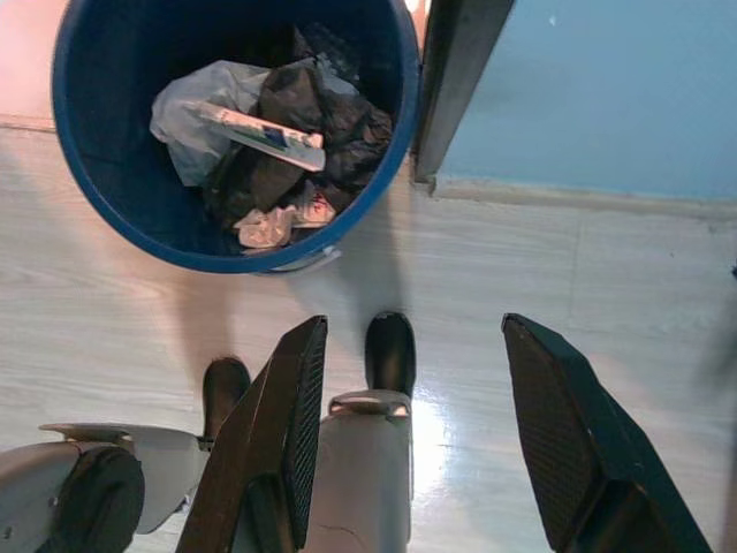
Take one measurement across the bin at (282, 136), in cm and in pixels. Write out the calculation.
Actual size ≈ 28.2 cm
Opposite edges: (59, 136), (411, 136)
Size in pixels = 411 - 59 = 352 px
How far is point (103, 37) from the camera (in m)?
0.390
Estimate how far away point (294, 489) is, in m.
0.072
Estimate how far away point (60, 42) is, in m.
0.364
